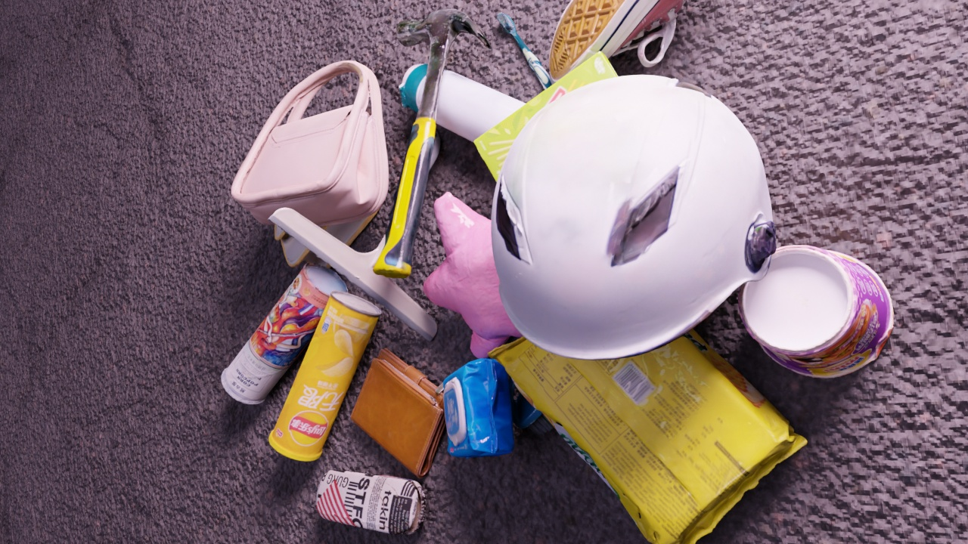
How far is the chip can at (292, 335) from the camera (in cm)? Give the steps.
Edge pixels: (331, 271), (234, 399)
Actual size across the view ≈ 22.1 cm
Apparent size = √((331 − 234)² + (399 − 271)²) = 161 px
Focal length ≈ 690 px
Depth = focal length × actual size ÷ apparent size = 690 × 22.1 ÷ 161 = 94.7 cm
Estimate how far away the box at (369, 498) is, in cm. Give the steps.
Edge pixels: (316, 494), (422, 509)
Actual size across the view ≈ 12.8 cm
Apparent size = √((422 − 316)² + (509 − 494)²) = 107 px
Depth = focal length × actual size ÷ apparent size = 690 × 12.8 ÷ 107 = 82.5 cm
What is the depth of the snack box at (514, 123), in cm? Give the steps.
Edge pixels: (484, 161), (605, 55)
Actual size across the view ≈ 16.1 cm
Apparent size = √((605 − 484)² + (161 − 55)²) = 161 px
Depth = focal length × actual size ÷ apparent size = 690 × 16.1 ÷ 161 = 69.0 cm
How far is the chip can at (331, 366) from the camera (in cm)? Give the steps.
Edge pixels: (358, 297), (288, 458)
Actual size across the view ≈ 22.6 cm
Apparent size = √((358 − 288)² + (458 − 297)²) = 176 px
Depth = focal length × actual size ÷ apparent size = 690 × 22.6 ÷ 176 = 88.6 cm
